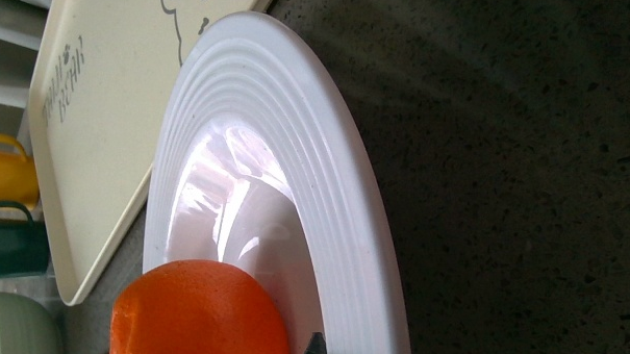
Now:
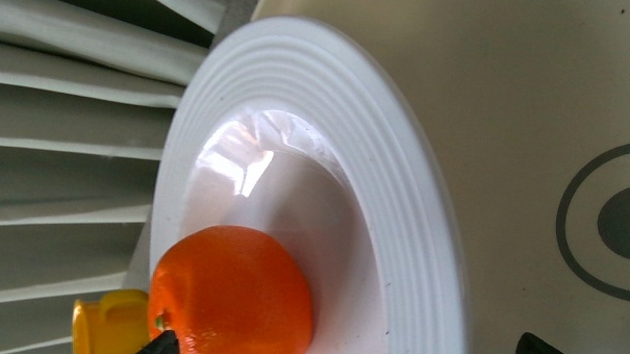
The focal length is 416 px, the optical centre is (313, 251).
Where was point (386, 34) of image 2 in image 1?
out of view
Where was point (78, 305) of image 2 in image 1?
out of view
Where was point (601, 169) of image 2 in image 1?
out of view
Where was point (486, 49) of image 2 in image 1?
out of view
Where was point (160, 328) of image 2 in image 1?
on the gripper
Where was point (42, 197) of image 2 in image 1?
out of view
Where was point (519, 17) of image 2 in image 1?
out of view
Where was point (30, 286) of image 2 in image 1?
out of view
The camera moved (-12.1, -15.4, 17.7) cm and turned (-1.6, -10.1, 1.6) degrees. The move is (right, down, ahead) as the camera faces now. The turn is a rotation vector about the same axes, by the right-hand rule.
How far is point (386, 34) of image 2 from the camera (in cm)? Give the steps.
Same point in image 1: out of view, so can't triangulate
Depth by eye ≈ 14.4 cm
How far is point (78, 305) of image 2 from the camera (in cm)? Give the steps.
Same point in image 1: out of view, so can't triangulate
Depth by eye ≈ 33.5 cm
